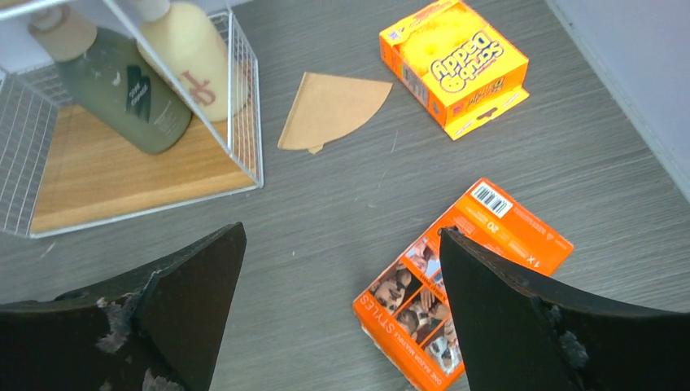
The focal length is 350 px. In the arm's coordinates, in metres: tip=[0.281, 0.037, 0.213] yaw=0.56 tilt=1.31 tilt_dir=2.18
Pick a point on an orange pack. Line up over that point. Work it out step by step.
Orange pack: at (401, 305)
Going straight down, the gripper lands at: (382, 298)
Gap right in the picture ~ 0.017 m
Gap up in the picture ~ -0.006 m
Picture right, in the arm's axes = (cos(yaw), sin(yaw)) = (cos(0.56), sin(0.56)) = (0.847, 0.531)
Picture up, in the arm's axes = (-sin(yaw), cos(yaw)) = (-0.531, 0.847)
Move = gap right * picture right + gap up * picture up = 0.017 * (0.847, 0.531) + (-0.006) * (-0.531, 0.847) = (0.018, 0.004) m
Goal = tip + move = (0.281, 0.037) + (0.018, 0.004) = (0.299, 0.041) m
Length of the move = sqrt(0.018**2 + 0.004**2) = 0.018 m
Lined up before moving (within 0.02 m)? 0.018 < 0.02, so yes
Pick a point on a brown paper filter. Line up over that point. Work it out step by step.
Brown paper filter: at (338, 101)
Going straight down, the gripper lands at: (382, 298)
Gap right in the picture ~ -0.047 m
Gap up in the picture ~ 0.240 m
Picture right, in the arm's axes = (cos(yaw), sin(yaw)) = (cos(0.56), sin(0.56)) = (0.847, 0.531)
Picture up, in the arm's axes = (-sin(yaw), cos(yaw)) = (-0.531, 0.847)
Move = gap right * picture right + gap up * picture up = -0.047 * (0.847, 0.531) + 0.240 * (-0.531, 0.847) = (-0.167, 0.178) m
Goal = tip + move = (0.281, 0.037) + (-0.167, 0.178) = (0.114, 0.215) m
Length of the move = sqrt((-0.167)**2 + 0.178**2) = 0.244 m
Lined up before moving (within 0.02 m)? 0.244 >= 0.02, so no
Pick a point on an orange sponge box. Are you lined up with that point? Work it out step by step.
Orange sponge box: at (458, 65)
Going straight down, the gripper lands at: (382, 298)
Gap right in the picture ~ 0.092 m
Gap up in the picture ~ 0.236 m
Picture right, in the arm's axes = (cos(yaw), sin(yaw)) = (cos(0.56), sin(0.56)) = (0.847, 0.531)
Picture up, in the arm's axes = (-sin(yaw), cos(yaw)) = (-0.531, 0.847)
Move = gap right * picture right + gap up * picture up = 0.092 * (0.847, 0.531) + 0.236 * (-0.531, 0.847) = (-0.047, 0.249) m
Goal = tip + move = (0.281, 0.037) + (-0.047, 0.249) = (0.234, 0.286) m
Length of the move = sqrt((-0.047)**2 + 0.249**2) = 0.253 m
Lined up (within 0.02 m)? 0.253 >= 0.02, so no
